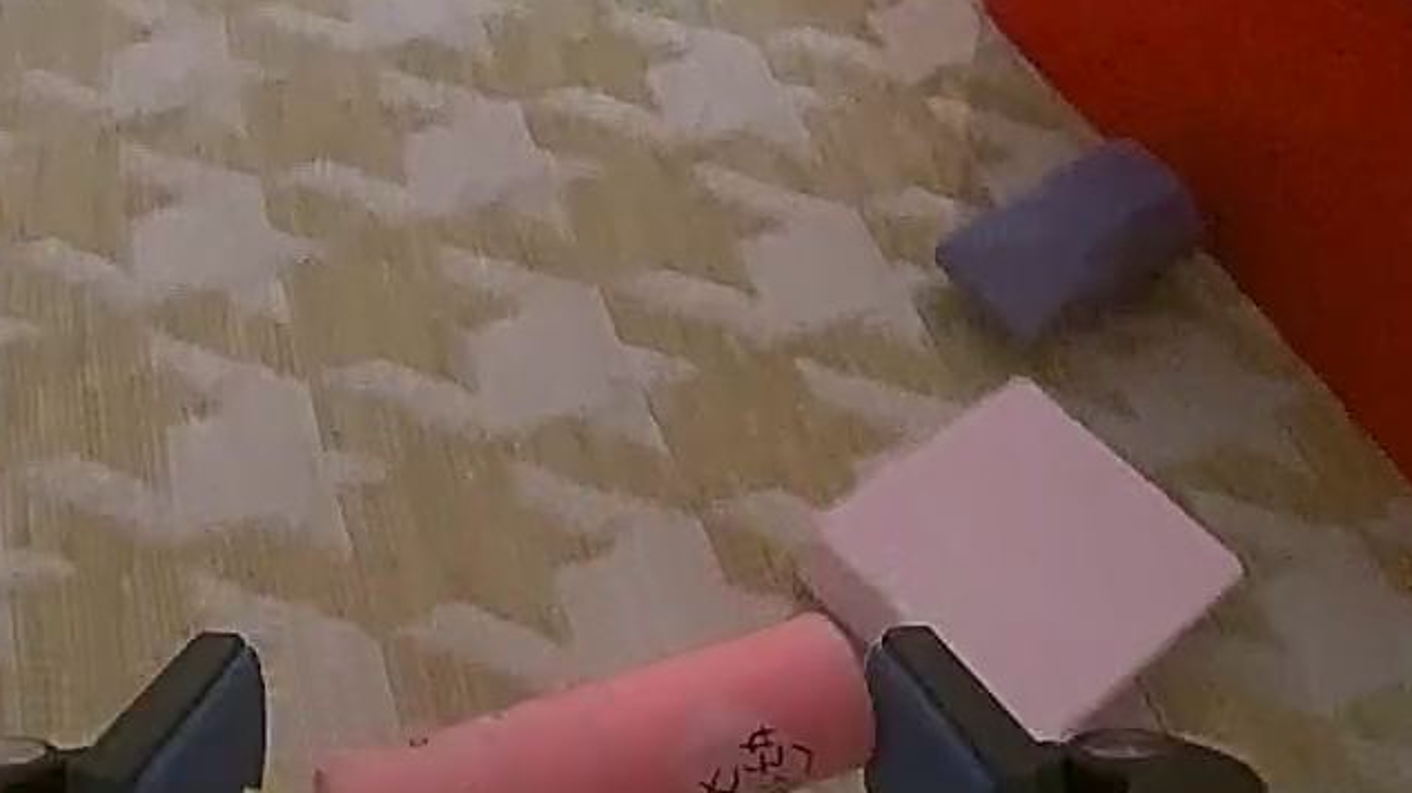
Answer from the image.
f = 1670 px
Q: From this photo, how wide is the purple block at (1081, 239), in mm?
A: 21 millimetres.
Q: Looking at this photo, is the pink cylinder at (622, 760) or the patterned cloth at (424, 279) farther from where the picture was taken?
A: The patterned cloth.
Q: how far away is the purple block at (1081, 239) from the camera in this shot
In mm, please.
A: 238 millimetres.
